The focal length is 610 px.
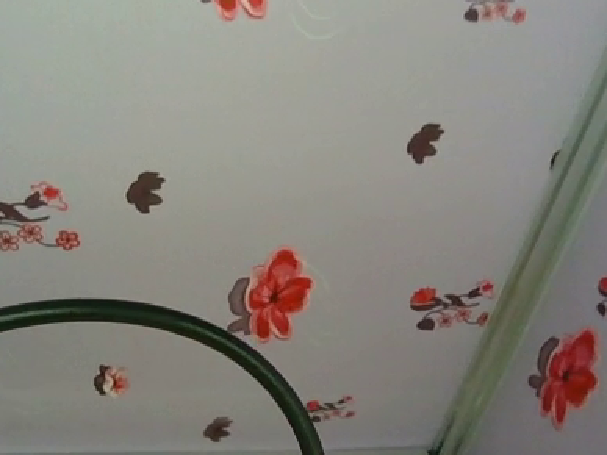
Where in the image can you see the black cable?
(119, 311)

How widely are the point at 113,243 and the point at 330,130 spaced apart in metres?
0.232

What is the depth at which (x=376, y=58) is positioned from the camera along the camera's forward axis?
55.1 centimetres

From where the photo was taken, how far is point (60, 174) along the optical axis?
544 millimetres

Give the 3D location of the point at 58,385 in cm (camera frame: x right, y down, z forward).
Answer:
(-26.4, 17.0, 64.6)

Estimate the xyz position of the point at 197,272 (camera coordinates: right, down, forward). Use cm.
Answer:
(-10.7, 4.7, 61.7)

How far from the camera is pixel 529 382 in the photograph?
0.683 m

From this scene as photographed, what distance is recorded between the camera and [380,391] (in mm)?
748

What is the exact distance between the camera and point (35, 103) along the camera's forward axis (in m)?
0.513

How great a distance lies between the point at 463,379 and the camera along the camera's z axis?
0.767m

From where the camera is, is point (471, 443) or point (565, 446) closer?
point (565, 446)

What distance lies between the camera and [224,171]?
573 millimetres

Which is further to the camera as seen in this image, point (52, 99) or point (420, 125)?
point (420, 125)

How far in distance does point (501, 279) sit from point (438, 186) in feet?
0.508

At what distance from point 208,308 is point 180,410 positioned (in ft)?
0.478

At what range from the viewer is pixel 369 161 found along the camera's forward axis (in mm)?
596

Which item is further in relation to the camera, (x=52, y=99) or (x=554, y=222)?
(x=554, y=222)

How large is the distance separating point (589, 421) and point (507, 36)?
38.3cm
